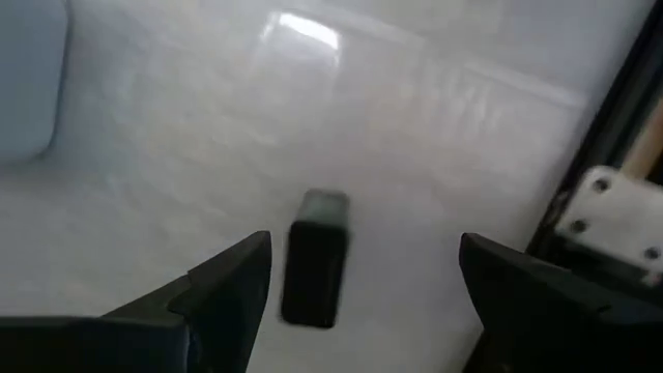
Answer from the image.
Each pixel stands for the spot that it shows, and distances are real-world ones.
> I'd like to know the distance between the spot at pixel <342, 292> and the spot at pixel <555, 196>.
169 mm
> Depth reading at the spot at pixel <555, 196>?
236 mm
> How much farther from the camera is the spot at pixel <424, 240> than the spot at pixel <71, 336>?
213 mm
> From the camera, how far is the spot at pixel <342, 292>?
260 mm
> What distance separates the spot at pixel <44, 169> from the spot at pixel <71, 336>?
286 mm
> For this image, determine the depth of the spot at pixel <497, 97>.
226 mm
> How far away from the viewer does the spot at pixel <471, 23> sit?
217 mm
